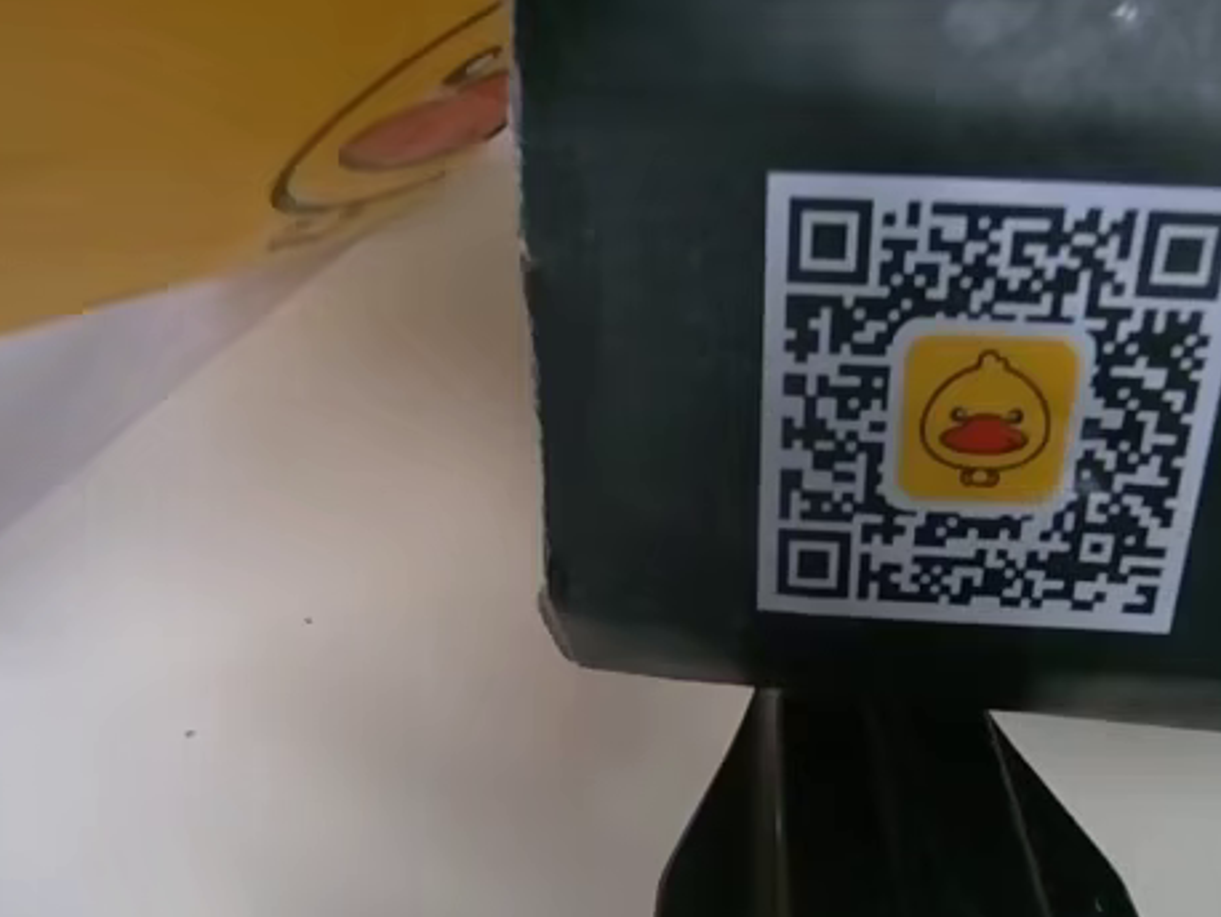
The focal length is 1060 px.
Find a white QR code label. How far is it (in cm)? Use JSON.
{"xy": [998, 353], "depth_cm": 5.5}
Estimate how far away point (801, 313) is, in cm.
5.5
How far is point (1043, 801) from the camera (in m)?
0.074
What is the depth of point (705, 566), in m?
0.061
